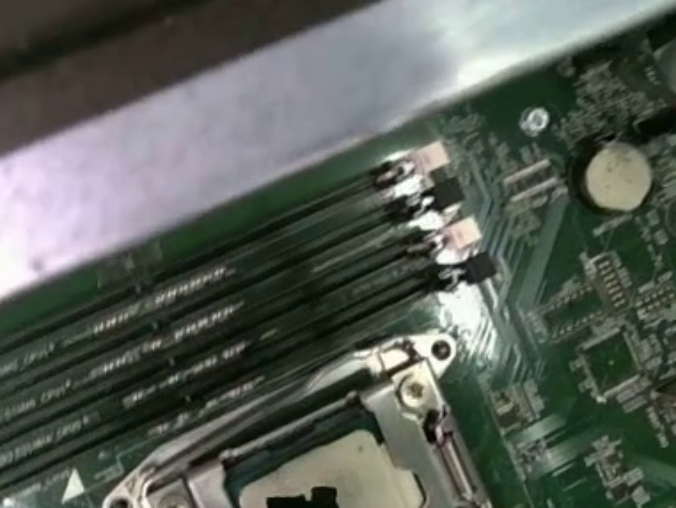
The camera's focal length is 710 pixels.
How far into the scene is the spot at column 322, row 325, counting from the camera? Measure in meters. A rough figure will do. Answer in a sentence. The z-distance from the camera to the spot at column 322, row 325 is 0.19 meters.
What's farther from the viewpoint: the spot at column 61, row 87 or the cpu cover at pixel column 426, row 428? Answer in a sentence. Of the spot at column 61, row 87 and the cpu cover at pixel column 426, row 428, the one with the larger depth is the cpu cover at pixel column 426, row 428.
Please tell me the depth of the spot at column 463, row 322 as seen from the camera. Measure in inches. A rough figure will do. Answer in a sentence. Measured from the camera, the spot at column 463, row 322 is 8 inches away.
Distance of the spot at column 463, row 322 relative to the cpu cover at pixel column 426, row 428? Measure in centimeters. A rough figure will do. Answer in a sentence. As the crow flies, the cpu cover at pixel column 426, row 428 to the spot at column 463, row 322 is 3 centimeters.
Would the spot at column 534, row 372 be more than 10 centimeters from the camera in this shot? Yes.
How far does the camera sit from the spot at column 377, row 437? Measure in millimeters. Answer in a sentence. The spot at column 377, row 437 appears at a camera distance of 186 millimeters.
